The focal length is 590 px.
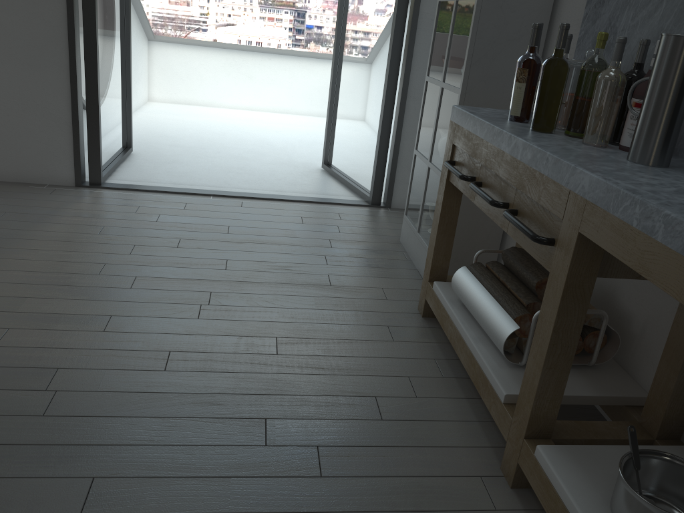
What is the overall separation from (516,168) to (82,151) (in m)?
3.13

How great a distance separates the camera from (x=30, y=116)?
3.81 meters

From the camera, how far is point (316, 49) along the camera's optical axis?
1963 cm

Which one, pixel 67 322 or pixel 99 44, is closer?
pixel 67 322

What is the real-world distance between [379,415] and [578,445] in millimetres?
651

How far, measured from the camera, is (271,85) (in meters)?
7.73

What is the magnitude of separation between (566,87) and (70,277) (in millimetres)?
2256

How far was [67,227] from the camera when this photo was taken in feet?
10.8

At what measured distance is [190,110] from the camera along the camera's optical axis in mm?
7308

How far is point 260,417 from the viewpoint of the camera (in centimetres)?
194

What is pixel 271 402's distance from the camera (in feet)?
6.63

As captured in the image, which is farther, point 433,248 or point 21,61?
point 21,61

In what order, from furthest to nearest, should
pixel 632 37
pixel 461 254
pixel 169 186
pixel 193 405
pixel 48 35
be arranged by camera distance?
pixel 169 186 → pixel 48 35 → pixel 461 254 → pixel 632 37 → pixel 193 405

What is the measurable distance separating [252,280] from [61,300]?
33.6 inches

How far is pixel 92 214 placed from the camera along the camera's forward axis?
11.6 ft

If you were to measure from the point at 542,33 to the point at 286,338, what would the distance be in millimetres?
1792

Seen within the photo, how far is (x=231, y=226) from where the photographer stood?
142 inches

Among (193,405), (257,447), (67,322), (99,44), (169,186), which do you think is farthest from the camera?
(99,44)

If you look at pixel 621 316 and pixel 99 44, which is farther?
pixel 99 44

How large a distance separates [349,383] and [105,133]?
11279 millimetres

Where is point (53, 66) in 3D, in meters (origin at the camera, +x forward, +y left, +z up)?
(3.72, 1.82, 1.08)

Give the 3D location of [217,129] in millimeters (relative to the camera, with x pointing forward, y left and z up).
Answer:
(6351, 1336, 1167)

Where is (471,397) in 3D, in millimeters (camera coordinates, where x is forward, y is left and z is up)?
(2178, -478, -585)
